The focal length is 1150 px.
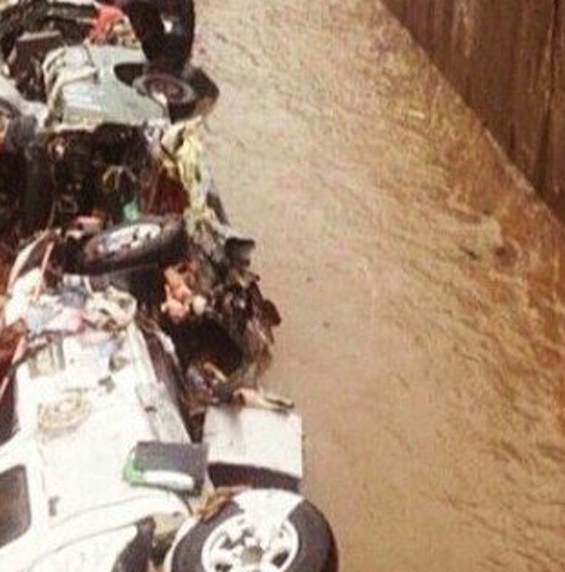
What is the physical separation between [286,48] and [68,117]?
307 inches

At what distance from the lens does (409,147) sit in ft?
42.7

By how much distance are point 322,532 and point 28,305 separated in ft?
8.36

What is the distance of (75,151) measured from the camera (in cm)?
872

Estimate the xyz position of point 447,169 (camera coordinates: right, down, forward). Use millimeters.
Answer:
(1791, -1266, 12516)

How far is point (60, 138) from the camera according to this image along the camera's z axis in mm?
8677

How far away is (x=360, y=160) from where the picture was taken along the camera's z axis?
12691mm

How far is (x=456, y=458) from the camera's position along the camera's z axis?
8238 mm

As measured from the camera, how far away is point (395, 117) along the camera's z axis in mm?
13882

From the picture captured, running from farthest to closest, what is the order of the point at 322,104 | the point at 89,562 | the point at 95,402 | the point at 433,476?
the point at 322,104
the point at 433,476
the point at 95,402
the point at 89,562

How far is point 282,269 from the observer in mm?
10375

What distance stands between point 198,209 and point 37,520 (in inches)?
155

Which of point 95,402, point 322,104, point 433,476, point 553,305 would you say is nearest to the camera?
point 95,402

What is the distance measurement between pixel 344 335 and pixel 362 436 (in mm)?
1338

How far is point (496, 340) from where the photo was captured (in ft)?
31.4

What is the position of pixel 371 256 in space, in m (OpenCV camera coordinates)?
(0.82, -0.27, 10.74)

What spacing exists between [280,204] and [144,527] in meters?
7.27

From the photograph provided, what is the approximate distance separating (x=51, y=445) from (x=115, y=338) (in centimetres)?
105

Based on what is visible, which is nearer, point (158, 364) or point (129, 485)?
point (129, 485)

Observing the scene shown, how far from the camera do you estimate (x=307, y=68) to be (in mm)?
15352

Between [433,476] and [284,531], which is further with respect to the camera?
[433,476]

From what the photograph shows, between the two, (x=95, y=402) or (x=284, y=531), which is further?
(x=95, y=402)

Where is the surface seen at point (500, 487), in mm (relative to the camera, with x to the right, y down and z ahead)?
(1470, 1358, 8003)
